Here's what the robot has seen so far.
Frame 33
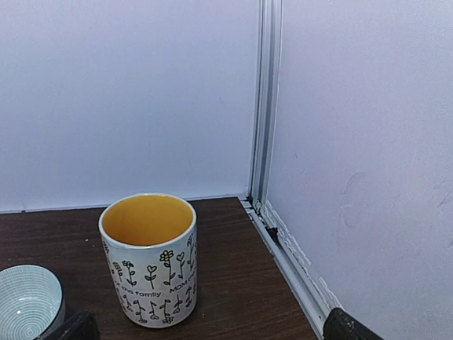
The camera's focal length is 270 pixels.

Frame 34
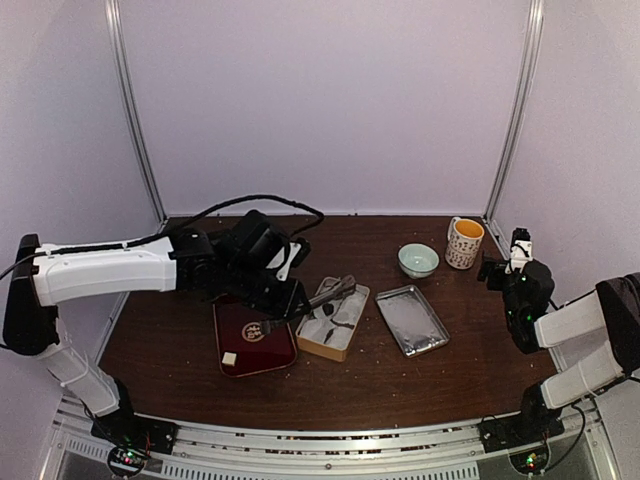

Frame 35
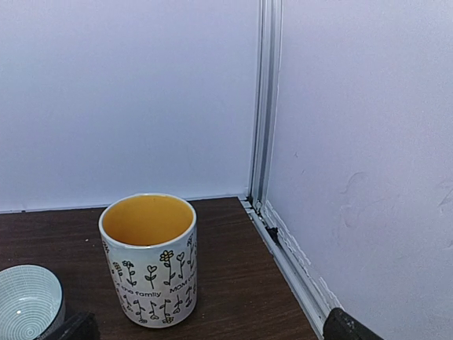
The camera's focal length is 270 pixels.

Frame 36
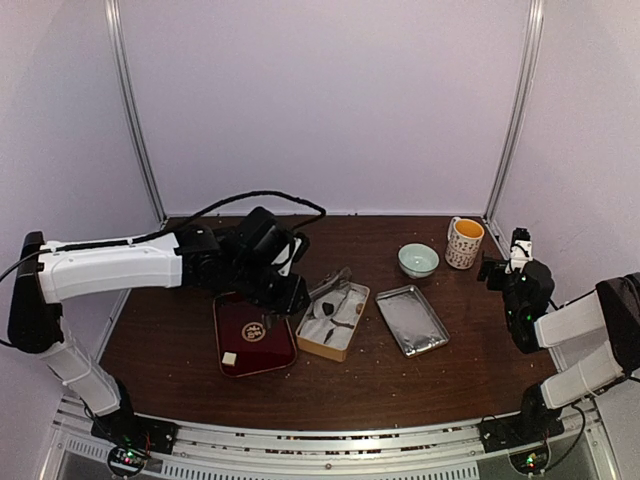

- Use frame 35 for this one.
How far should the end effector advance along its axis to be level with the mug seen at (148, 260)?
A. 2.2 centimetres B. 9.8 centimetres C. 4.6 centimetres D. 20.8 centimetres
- B. 9.8 centimetres
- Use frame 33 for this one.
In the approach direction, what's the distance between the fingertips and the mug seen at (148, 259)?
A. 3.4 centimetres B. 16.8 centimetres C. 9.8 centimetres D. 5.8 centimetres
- C. 9.8 centimetres
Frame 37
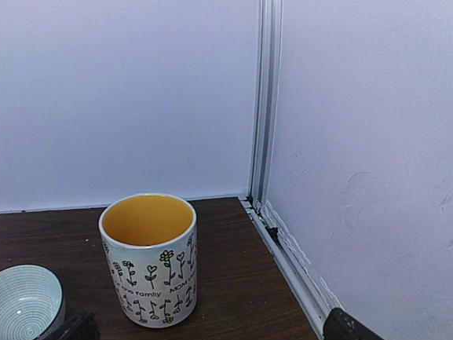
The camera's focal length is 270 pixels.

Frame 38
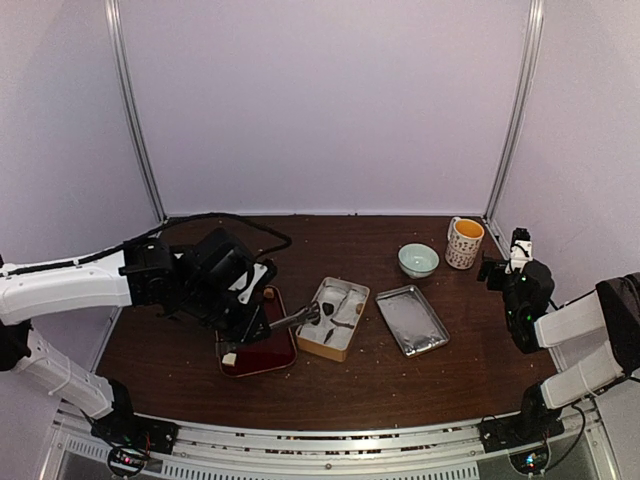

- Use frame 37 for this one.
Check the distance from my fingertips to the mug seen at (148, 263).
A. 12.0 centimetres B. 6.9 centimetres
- A. 12.0 centimetres
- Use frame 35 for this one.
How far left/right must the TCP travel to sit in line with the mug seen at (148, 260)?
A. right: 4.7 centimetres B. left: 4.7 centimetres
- B. left: 4.7 centimetres
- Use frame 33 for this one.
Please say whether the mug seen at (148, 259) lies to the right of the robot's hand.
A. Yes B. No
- B. No
